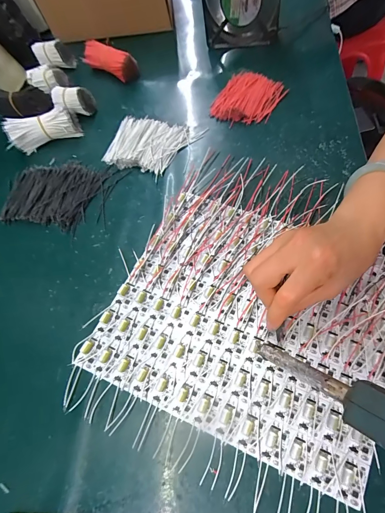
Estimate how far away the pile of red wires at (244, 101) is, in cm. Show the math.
Edge pixels: (216, 98), (283, 98)
True size ≈ 10.1 cm
Apparent size = 283 − 216 = 67 px
Focal length ≈ 270 px
Depth = focal length × true size / apparent size = 270 × 10.1 / 67 = 40.7 cm
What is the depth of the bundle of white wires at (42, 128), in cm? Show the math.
Edge pixels: (7, 140), (76, 116)
True size ≈ 10.4 cm
Apparent size = √((76 − 7)² + (140 − 116)²) = 73 px
Depth = focal length × true size / apparent size = 270 × 10.4 / 73 = 38.5 cm
